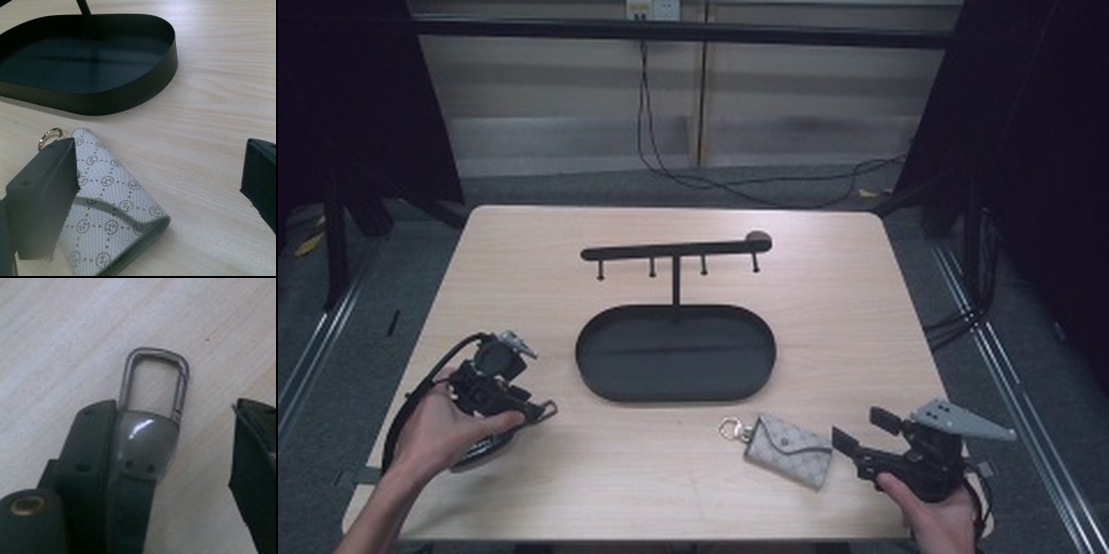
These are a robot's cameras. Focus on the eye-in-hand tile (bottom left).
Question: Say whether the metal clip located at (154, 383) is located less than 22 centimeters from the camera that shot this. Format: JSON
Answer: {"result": true}

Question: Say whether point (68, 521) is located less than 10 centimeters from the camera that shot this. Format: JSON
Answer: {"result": true}

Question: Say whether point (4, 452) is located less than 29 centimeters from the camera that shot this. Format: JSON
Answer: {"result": true}

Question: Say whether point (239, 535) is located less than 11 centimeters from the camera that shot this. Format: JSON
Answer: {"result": false}

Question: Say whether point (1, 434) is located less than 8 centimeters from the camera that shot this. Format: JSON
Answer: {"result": false}

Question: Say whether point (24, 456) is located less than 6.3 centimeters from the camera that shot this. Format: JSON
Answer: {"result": false}

